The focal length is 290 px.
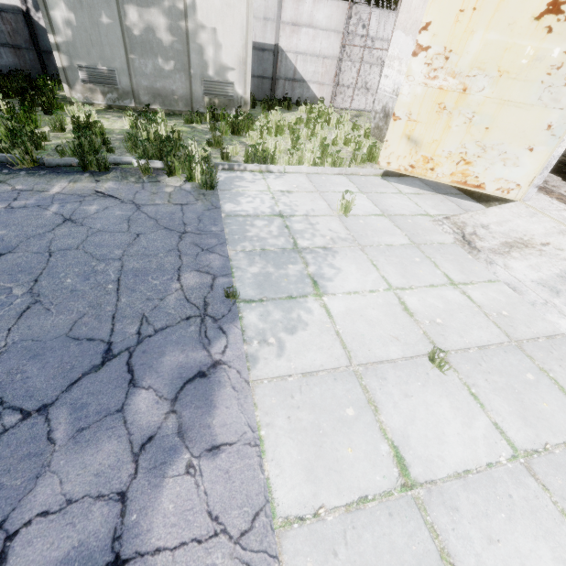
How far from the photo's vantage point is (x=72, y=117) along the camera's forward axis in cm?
678

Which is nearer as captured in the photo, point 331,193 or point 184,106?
point 331,193

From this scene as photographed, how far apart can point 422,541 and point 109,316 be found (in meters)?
3.08

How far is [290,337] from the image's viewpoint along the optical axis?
9.76 feet

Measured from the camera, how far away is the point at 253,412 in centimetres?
235

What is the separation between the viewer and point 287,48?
12.1 m

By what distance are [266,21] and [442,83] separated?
9.91 meters

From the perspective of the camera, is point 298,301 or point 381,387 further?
point 298,301

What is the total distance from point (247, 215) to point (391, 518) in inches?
163

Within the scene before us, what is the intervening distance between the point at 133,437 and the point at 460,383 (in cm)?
284

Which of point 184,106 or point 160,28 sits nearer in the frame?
point 160,28

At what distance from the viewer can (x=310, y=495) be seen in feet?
6.47

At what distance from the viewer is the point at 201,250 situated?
12.9ft

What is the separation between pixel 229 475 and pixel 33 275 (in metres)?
3.00

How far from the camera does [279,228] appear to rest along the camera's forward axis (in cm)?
463

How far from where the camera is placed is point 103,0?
7.56 m

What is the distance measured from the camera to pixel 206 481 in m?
1.97

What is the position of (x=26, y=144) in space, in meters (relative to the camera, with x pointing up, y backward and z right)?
(2.39, -5.04, -4.42)

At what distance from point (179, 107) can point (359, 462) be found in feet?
35.6

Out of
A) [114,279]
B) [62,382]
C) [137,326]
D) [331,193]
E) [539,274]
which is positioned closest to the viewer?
[62,382]

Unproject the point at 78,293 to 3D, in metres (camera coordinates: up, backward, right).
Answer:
(-0.11, -3.09, -2.15)

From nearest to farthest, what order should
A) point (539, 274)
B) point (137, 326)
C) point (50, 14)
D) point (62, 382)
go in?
1. point (62, 382)
2. point (137, 326)
3. point (539, 274)
4. point (50, 14)

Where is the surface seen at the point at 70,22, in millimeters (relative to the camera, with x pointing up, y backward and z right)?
(6883, -7680, -5592)
